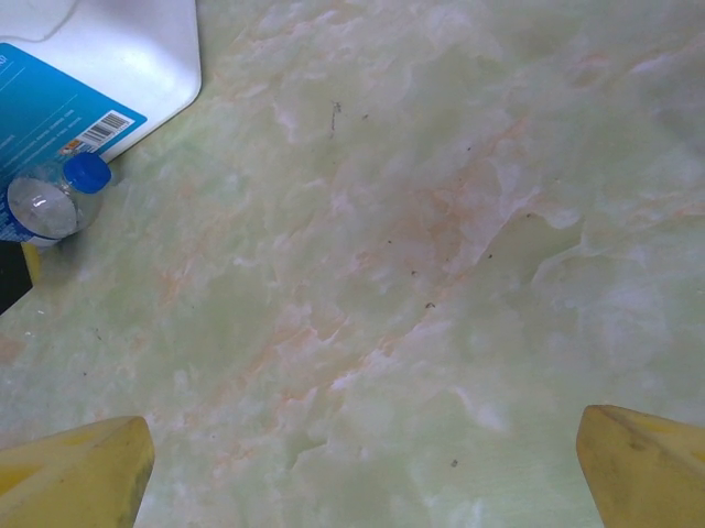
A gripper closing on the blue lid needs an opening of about 1.2 in.
